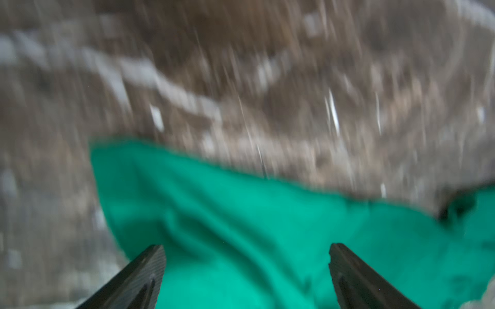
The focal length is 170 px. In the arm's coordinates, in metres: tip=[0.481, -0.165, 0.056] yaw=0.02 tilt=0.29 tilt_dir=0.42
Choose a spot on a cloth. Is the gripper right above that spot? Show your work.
Cloth: at (246, 232)
Going straight down, the gripper lands at: (231, 207)
Error right in the image: about 0.012 m
Error up in the image: about -0.024 m
Image right, in the arm's axes = (cos(yaw), sin(yaw)) = (cos(0.02), sin(0.02)) = (1.000, 0.020)
Image up, in the arm's axes = (-sin(yaw), cos(yaw)) = (-0.020, 1.000)
Move = error right * image right + error up * image up = 0.012 * (1.000, 0.020) + (-0.024) * (-0.020, 1.000) = (0.012, -0.024) m
Goal = tip + move = (0.481, -0.165) + (0.012, -0.024) = (0.493, -0.189) m
Distance to move = sqrt(0.012^2 + (-0.024)^2) = 0.027 m
Lined up (within 0.02 m)? 0.027 >= 0.02, so no
